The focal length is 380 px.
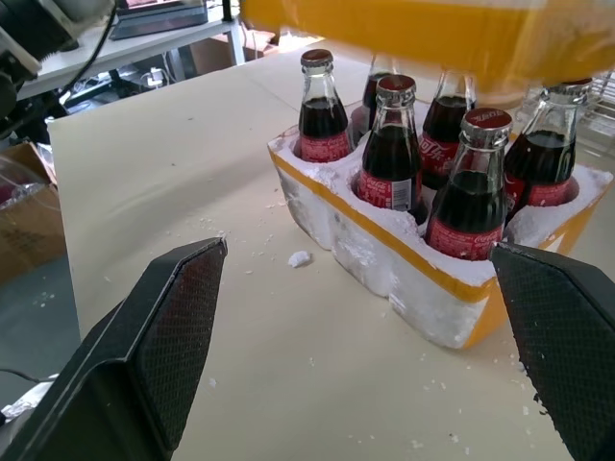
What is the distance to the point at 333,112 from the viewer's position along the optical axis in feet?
1.095

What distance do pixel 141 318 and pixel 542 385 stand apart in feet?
0.261

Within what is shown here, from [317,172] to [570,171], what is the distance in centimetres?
18.8

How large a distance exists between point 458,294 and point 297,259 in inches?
7.43

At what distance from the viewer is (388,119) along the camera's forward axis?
270 millimetres

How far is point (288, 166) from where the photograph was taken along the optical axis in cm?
35.0

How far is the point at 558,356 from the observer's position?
7.2 centimetres

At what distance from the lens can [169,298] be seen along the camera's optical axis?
6.8 centimetres

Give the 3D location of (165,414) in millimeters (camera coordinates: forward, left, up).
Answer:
(65, 24, -32)

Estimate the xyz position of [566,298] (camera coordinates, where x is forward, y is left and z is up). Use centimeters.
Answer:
(7.1, -5.0, -1.3)

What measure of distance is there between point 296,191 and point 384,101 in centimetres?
13.3

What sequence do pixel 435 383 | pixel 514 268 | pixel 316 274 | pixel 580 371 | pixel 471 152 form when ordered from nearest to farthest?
pixel 580 371, pixel 514 268, pixel 471 152, pixel 435 383, pixel 316 274

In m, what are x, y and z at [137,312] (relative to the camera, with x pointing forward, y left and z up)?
(0.064, 0.028, -0.014)

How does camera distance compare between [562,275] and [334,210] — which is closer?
[562,275]

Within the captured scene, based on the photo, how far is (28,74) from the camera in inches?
11.95

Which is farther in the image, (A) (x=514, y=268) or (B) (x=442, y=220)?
(B) (x=442, y=220)

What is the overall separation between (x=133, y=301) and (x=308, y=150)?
0.297m

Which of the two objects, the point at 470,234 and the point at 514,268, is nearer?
the point at 514,268

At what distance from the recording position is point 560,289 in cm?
7.4

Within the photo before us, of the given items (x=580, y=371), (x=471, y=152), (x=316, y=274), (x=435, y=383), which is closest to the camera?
(x=580, y=371)

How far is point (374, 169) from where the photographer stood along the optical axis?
0.290 meters

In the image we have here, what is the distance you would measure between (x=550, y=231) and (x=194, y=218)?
0.372 meters

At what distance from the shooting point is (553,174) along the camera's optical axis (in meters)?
0.265
